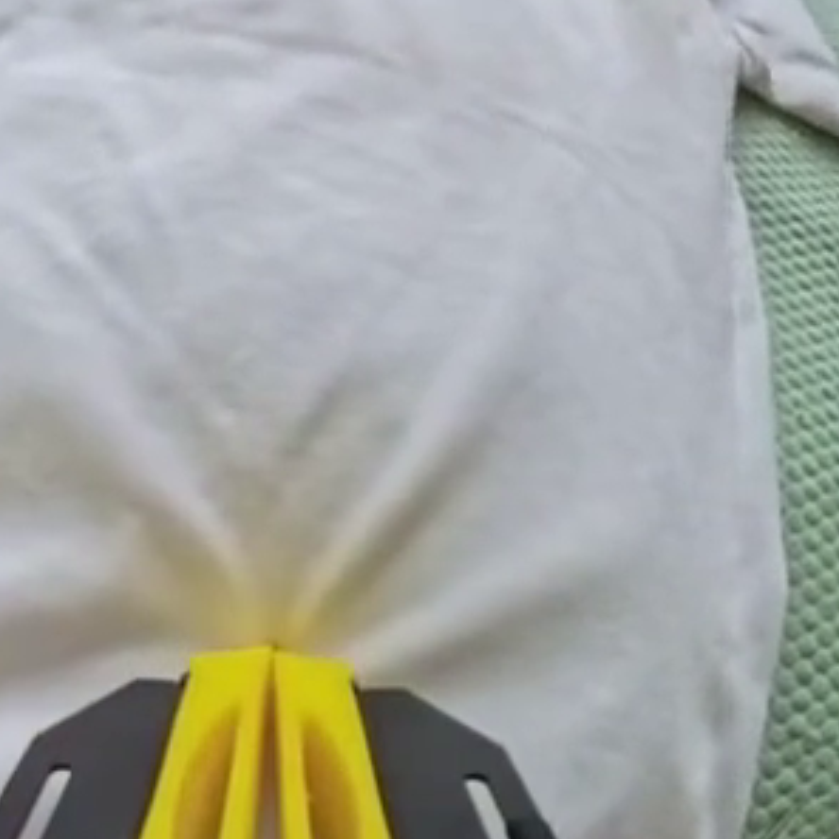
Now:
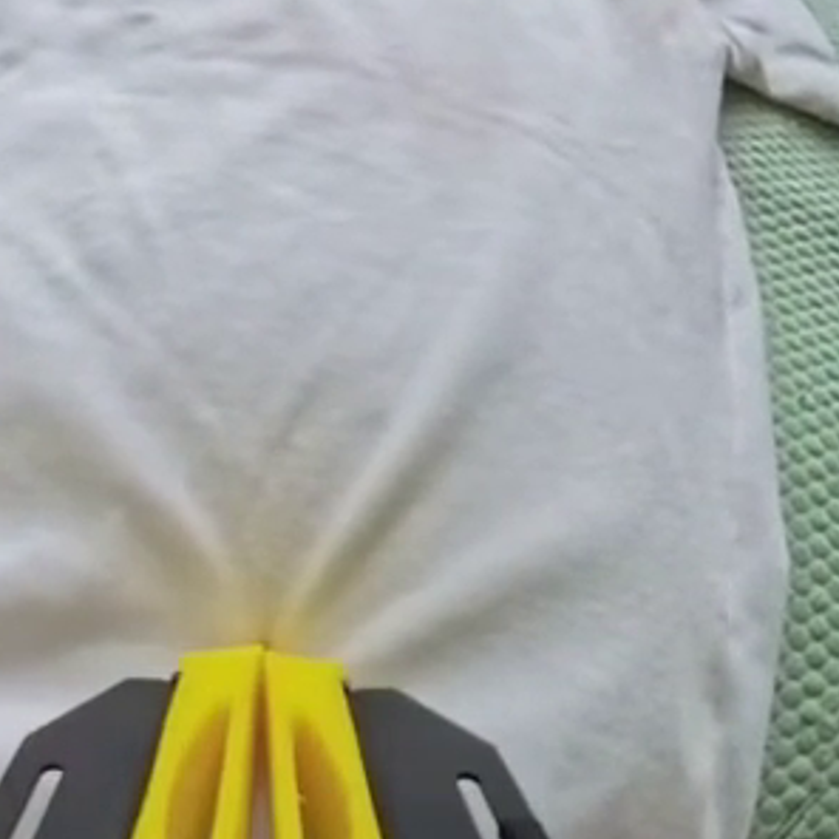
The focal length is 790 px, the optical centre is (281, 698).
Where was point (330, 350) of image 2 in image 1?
[347, 357]
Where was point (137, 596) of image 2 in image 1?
[148, 603]
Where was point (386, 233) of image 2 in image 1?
[402, 234]
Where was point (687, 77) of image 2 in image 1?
[700, 84]
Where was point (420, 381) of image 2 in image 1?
[438, 393]
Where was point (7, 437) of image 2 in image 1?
[10, 440]
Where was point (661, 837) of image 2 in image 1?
out of view
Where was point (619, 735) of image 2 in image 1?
[623, 751]
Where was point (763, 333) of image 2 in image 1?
[765, 350]
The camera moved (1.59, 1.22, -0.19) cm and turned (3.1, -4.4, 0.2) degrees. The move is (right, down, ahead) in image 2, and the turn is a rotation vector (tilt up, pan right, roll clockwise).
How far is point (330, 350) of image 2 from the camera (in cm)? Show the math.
Same point in image 1: (347, 357)
Lens distortion: too large to triangulate
Estimated depth ≈ 16.7 cm
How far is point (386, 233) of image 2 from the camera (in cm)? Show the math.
Same point in image 1: (402, 234)
Lens distortion: too large to triangulate
Estimated depth ≈ 17.5 cm
